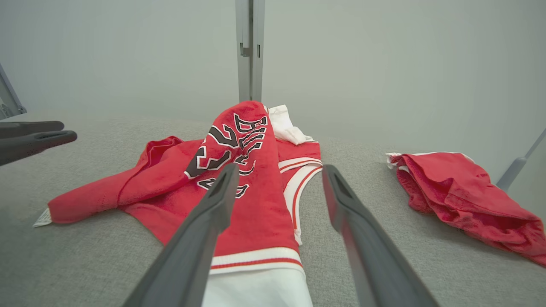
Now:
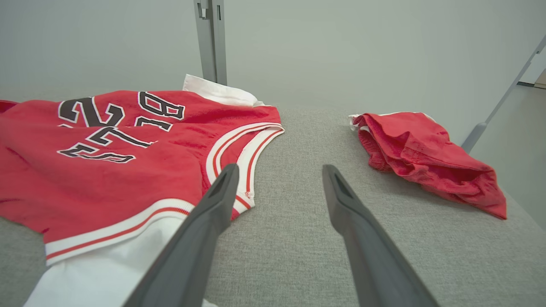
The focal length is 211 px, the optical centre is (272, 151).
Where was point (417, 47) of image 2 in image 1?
[450, 83]
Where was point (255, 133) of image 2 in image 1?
[296, 169]
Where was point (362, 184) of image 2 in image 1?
[404, 227]
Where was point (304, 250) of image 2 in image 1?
[352, 292]
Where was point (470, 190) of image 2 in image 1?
[516, 239]
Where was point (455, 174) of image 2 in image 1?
[500, 222]
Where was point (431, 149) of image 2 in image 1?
[475, 196]
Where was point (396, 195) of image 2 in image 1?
[439, 239]
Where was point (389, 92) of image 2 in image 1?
[421, 125]
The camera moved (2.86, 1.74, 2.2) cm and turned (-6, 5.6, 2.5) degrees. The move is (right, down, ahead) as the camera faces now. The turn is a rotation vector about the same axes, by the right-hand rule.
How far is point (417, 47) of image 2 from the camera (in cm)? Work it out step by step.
Match in image 1: (450, 83)
Lens distortion: too large to triangulate
Estimated depth: about 61.7 cm
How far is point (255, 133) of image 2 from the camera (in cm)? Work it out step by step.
Match in image 1: (296, 169)
Lens distortion: small
Without the rotation = (296, 169) rotated by (6, -5.6, -2.5) degrees = (275, 146)
Shift in x = 275 - 255 = 20 px
Pixels from centre = 275 - 272 = 3 px
Depth = (focal length * move right - pixels from centre * move ahead) / shift = (211 * 2.86 - 3 * 2.2) / 20 = (603.46 - 6.6) / 20 = 596.86 / 20 = 29.8 cm
